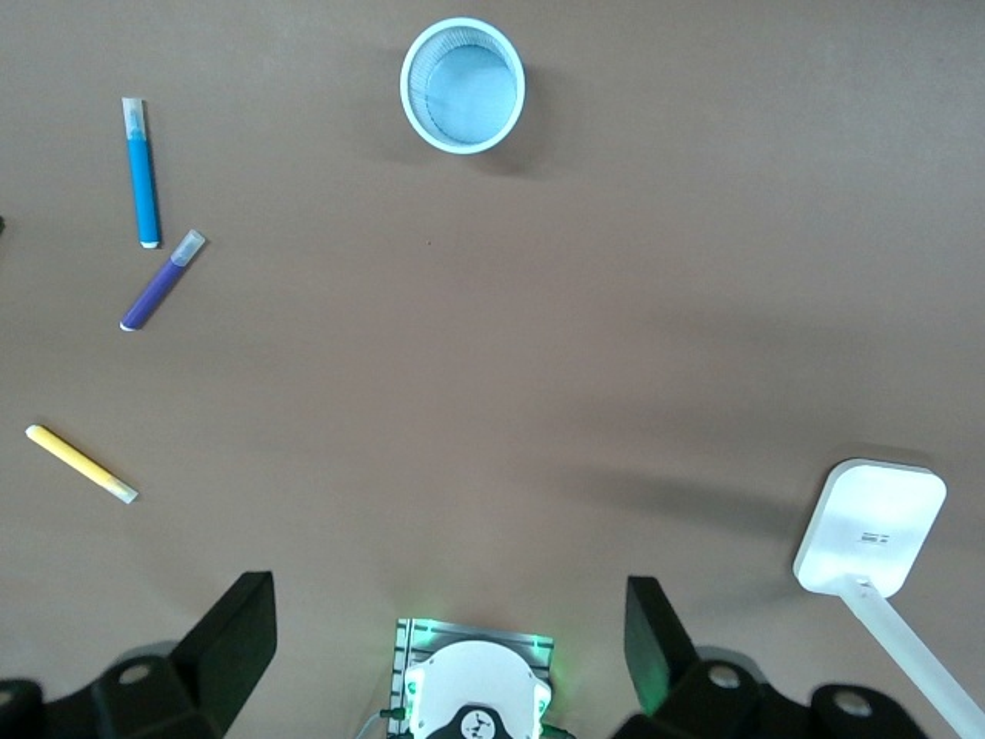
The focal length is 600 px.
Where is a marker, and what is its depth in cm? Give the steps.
Location: (39, 434)
Edge pixels: (28, 427), (132, 498)
Apparent size = √((132 − 28)² + (498 − 427)²) = 126 px
Physical size ≈ 13.3 cm
Depth = focal length × physical size ÷ apparent size = 600 × 13.3 ÷ 126 = 63.3 cm
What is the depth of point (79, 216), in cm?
57.5
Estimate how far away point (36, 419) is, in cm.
65.8
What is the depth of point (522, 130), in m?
0.529
